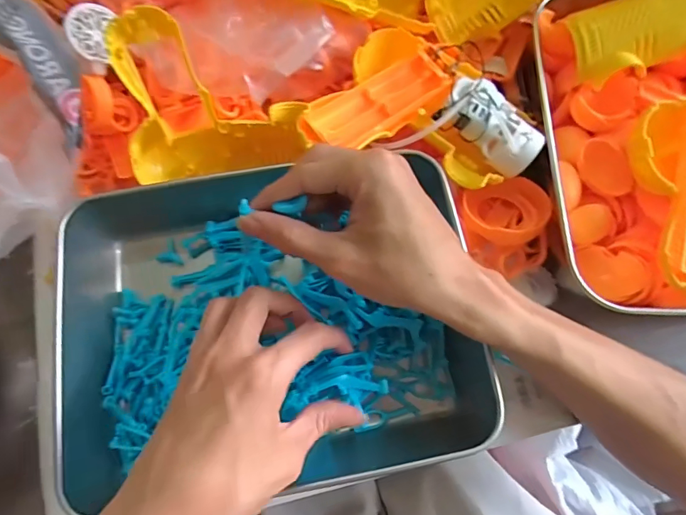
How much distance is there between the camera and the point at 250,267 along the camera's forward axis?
0.30m

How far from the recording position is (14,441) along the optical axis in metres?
0.30

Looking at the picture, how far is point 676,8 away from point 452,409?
301 millimetres

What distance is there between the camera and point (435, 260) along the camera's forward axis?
213mm

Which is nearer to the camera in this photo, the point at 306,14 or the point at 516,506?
the point at 306,14

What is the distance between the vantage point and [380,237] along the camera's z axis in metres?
0.21

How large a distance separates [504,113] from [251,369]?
0.24 m

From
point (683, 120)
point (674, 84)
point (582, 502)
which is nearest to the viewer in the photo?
point (683, 120)

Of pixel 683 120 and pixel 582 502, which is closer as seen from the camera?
pixel 683 120

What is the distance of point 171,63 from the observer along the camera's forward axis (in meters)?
0.28

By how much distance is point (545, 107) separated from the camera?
0.959 feet

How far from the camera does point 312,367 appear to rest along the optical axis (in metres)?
0.29

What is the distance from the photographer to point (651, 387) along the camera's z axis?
0.24 m

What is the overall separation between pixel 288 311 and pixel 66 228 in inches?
6.07

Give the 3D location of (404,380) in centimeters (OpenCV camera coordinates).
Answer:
(4.3, 8.5, 29.6)

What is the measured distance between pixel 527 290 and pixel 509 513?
20.0 cm

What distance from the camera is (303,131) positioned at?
10.67 inches

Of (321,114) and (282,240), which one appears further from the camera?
(321,114)

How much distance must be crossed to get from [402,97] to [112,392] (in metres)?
0.28

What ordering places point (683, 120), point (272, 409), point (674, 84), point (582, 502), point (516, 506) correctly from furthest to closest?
1. point (582, 502)
2. point (516, 506)
3. point (674, 84)
4. point (683, 120)
5. point (272, 409)

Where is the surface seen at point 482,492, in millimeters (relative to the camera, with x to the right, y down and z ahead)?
(119, 200, 363)

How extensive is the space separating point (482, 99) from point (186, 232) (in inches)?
9.33

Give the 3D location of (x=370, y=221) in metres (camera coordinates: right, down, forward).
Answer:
(0.014, -0.018, 0.213)
